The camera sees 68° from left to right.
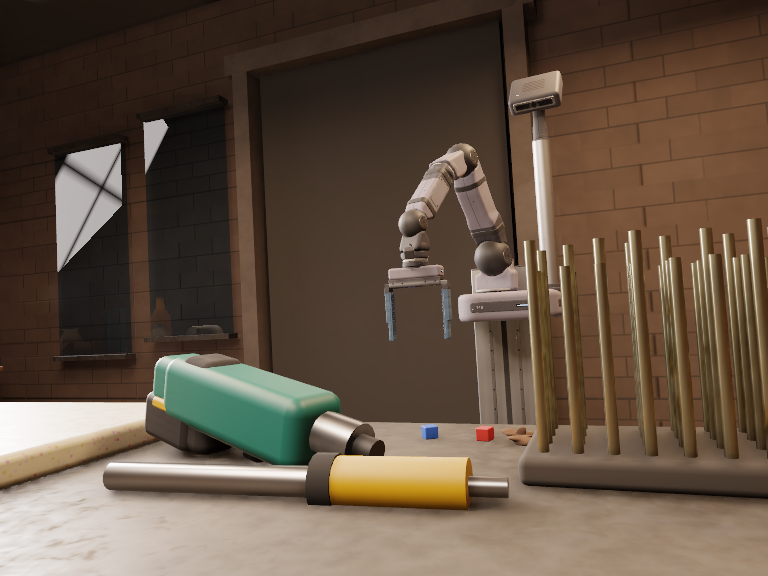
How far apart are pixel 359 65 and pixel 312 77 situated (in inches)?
11.45

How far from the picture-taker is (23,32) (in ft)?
12.652

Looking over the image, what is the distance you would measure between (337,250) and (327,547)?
2.453m

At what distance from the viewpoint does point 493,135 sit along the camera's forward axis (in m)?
2.842

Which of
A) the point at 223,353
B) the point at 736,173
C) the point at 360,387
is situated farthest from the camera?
the point at 223,353

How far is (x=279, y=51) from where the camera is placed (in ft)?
10.503

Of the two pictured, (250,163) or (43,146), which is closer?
(250,163)

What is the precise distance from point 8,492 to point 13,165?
3.964 m

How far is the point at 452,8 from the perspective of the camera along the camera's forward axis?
2.843 metres

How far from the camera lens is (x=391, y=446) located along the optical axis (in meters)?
1.317

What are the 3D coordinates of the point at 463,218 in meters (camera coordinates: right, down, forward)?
(0.402, -0.352, 2.886)

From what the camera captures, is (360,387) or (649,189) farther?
(360,387)

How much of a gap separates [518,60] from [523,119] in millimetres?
287

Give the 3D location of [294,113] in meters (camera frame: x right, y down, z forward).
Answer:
(-0.512, -0.998, 3.259)

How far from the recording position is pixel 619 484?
0.904 metres

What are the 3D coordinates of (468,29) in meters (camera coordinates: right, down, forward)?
(0.430, -1.316, 2.903)

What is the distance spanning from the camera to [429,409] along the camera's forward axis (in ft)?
9.594

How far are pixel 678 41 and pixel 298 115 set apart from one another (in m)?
1.957

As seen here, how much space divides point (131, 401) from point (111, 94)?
2.094 meters

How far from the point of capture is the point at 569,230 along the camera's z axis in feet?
9.201

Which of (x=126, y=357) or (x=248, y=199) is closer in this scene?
(x=248, y=199)

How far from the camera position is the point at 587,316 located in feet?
9.067

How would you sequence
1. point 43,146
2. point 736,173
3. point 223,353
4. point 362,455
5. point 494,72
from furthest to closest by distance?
point 43,146, point 223,353, point 494,72, point 736,173, point 362,455
